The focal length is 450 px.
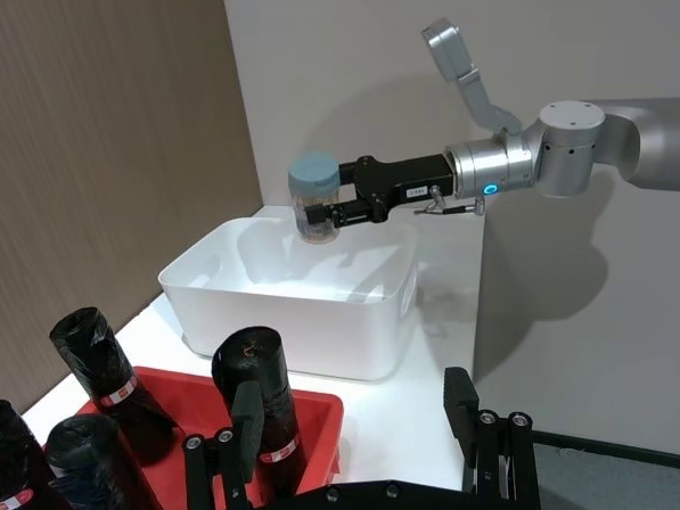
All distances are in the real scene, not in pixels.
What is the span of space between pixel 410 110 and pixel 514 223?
0.315 metres

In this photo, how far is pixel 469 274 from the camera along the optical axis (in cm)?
71.2

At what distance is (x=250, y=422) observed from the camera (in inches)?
6.48

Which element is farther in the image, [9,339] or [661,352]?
[661,352]

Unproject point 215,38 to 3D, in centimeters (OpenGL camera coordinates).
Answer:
(-23.4, 40.8, -82.7)

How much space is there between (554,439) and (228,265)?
1.029 meters

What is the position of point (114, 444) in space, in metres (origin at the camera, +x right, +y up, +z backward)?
(-0.138, -0.116, -0.273)

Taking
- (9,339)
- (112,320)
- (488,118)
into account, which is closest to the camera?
(488,118)

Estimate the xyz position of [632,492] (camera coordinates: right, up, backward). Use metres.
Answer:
(0.723, -0.587, -1.124)

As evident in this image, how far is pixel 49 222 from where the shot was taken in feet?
1.772

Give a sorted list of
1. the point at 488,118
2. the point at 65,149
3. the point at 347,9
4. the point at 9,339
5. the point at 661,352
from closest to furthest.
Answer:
the point at 488,118
the point at 9,339
the point at 65,149
the point at 347,9
the point at 661,352

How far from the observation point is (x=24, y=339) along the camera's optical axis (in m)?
0.519

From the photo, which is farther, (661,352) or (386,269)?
(661,352)

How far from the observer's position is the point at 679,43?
2.288 ft

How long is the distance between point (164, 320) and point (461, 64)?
0.534m

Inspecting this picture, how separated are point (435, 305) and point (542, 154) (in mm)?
283

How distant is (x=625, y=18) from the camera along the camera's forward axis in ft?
2.286

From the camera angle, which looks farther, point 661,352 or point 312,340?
point 661,352

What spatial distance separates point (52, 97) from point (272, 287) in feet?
1.263

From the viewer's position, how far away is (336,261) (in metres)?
0.674

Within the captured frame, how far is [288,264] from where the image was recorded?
2.276 ft

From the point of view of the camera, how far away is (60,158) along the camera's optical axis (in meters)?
0.547

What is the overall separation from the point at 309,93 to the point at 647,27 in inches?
22.73
